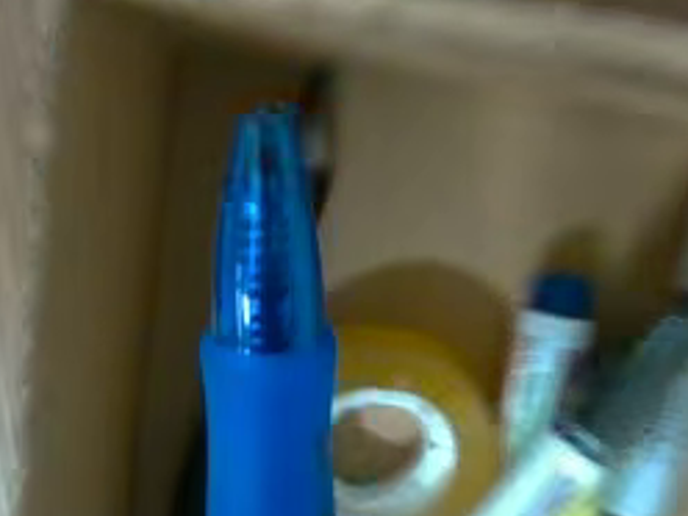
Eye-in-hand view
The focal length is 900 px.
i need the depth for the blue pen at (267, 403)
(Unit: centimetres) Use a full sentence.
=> The blue pen at (267, 403) has a depth from the camera of 7.5cm.
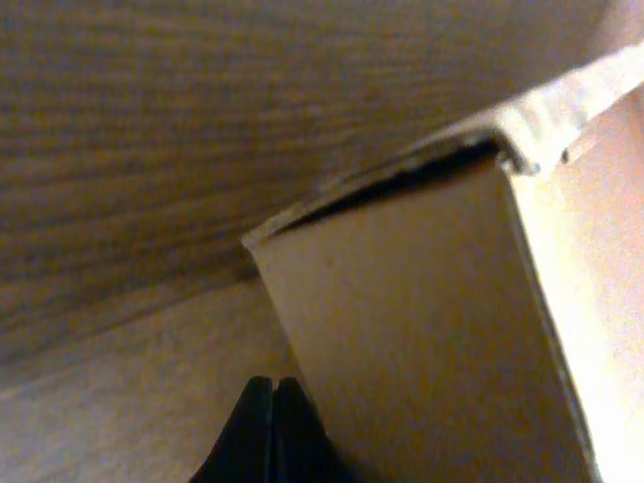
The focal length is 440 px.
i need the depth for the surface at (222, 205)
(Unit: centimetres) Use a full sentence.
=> The surface at (222, 205) has a depth from the camera of 10.3cm.
